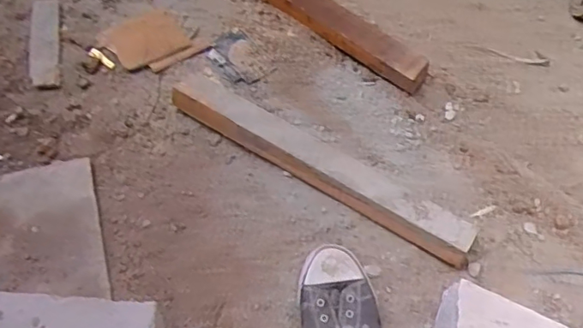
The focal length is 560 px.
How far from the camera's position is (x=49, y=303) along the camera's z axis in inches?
24.74

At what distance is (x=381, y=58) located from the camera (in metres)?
0.952

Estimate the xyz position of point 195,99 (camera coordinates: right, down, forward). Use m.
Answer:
(-0.147, -0.098, 0.857)

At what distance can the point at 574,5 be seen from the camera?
1150 mm

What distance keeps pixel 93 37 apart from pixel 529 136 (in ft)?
2.482

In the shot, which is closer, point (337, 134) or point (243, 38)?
point (337, 134)

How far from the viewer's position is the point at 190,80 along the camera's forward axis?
907 millimetres

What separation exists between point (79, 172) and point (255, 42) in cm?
38.5

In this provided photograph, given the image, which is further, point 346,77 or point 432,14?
point 432,14

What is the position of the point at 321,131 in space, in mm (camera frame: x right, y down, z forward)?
(48, -51, 881)

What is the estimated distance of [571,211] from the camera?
83.5 cm

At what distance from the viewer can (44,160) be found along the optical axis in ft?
2.775

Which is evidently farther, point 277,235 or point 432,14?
point 432,14

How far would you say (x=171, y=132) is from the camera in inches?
34.97

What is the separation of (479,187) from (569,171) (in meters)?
0.162

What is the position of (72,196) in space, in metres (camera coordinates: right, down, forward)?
(-0.305, 0.045, 0.787)

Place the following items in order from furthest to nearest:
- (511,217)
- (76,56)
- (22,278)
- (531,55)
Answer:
1. (531,55)
2. (76,56)
3. (511,217)
4. (22,278)

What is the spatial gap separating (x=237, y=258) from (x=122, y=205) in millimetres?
185

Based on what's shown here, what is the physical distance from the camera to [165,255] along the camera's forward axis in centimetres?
76.6

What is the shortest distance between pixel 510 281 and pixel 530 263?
0.047 m

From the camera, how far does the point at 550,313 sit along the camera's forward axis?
2.407 feet

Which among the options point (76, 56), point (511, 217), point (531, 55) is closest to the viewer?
point (511, 217)

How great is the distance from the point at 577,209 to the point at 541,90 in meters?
0.247
